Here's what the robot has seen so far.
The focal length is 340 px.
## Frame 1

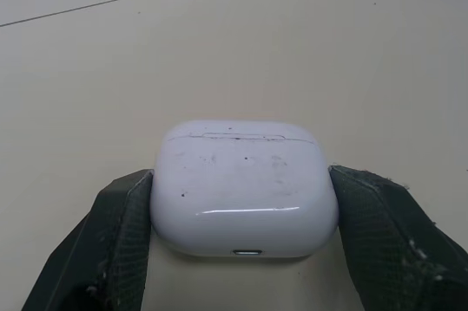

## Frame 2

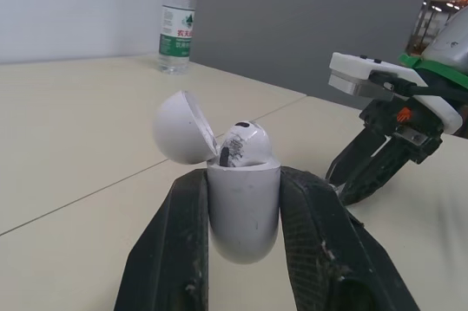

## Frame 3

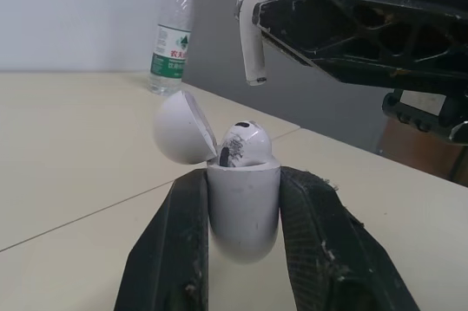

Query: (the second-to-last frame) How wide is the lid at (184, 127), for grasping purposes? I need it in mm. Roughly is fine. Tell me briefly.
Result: The lid at (184, 127): about 15 mm.
